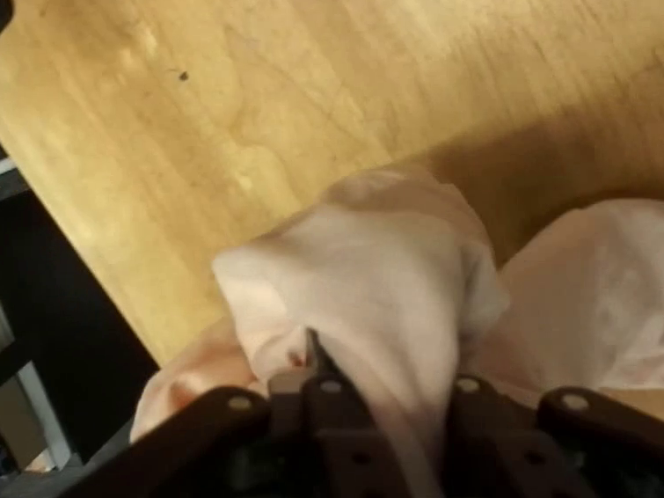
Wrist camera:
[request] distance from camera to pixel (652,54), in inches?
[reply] 11
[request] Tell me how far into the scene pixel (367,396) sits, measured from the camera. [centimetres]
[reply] 13
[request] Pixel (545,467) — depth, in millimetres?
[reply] 99
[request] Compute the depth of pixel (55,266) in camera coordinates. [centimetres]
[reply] 118
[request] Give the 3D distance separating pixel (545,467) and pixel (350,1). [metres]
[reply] 0.27
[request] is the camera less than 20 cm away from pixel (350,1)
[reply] no
